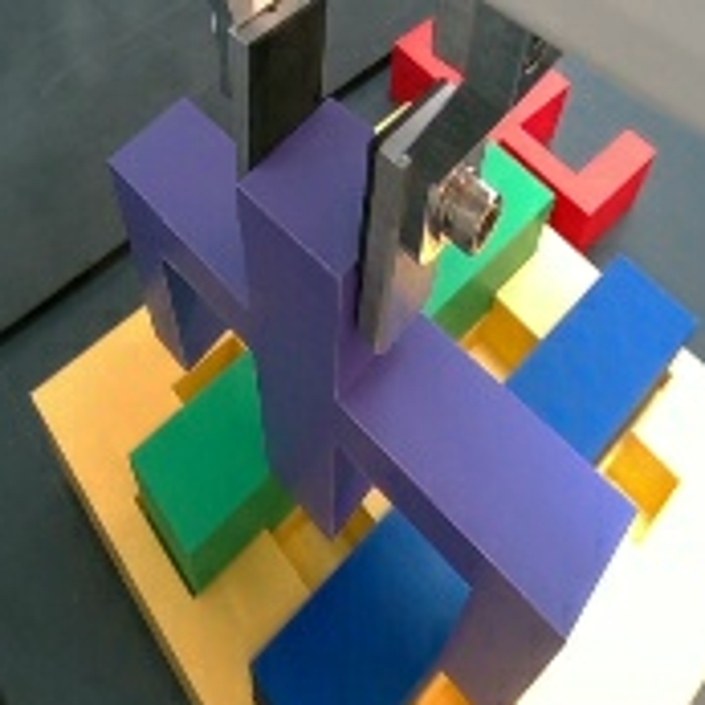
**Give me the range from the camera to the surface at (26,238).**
326 millimeters

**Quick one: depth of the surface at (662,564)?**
245 millimeters

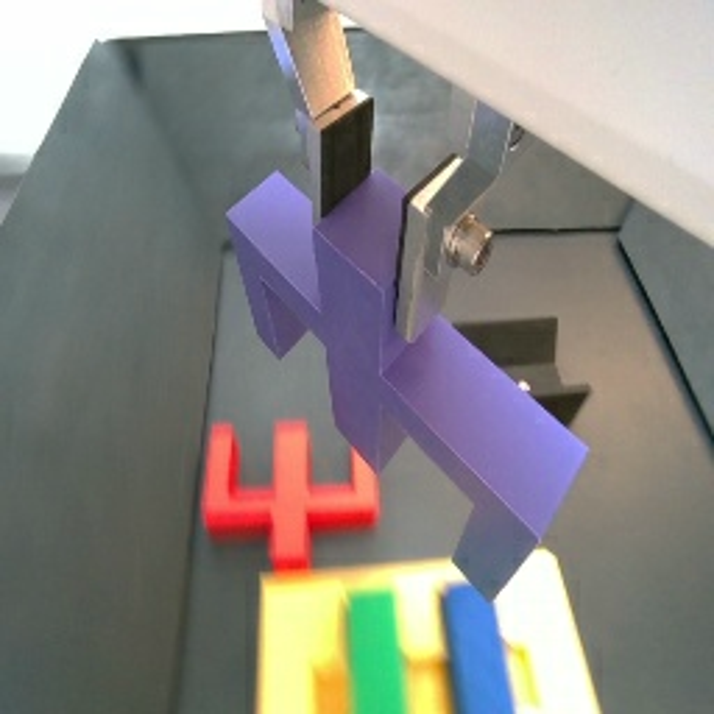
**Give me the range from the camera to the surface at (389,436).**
210 millimeters

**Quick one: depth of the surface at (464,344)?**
171 millimeters

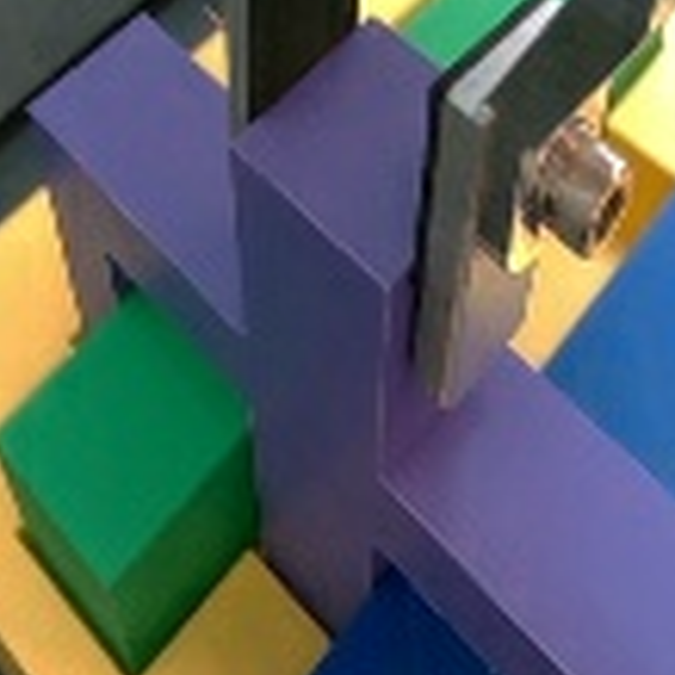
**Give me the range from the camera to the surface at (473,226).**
118 millimeters

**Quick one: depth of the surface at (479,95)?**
112 millimeters

